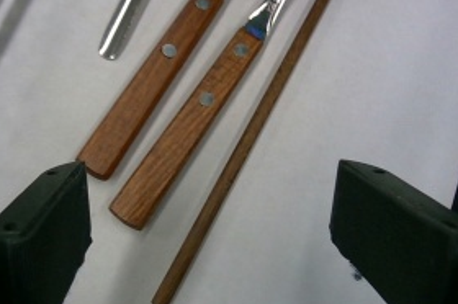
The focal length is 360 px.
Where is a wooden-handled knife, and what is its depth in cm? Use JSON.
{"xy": [105, 149], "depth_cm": 14.6}
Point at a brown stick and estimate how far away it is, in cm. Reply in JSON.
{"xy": [182, 263], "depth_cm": 14.9}
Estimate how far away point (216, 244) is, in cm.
15.2
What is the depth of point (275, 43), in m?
0.17
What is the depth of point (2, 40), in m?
0.16
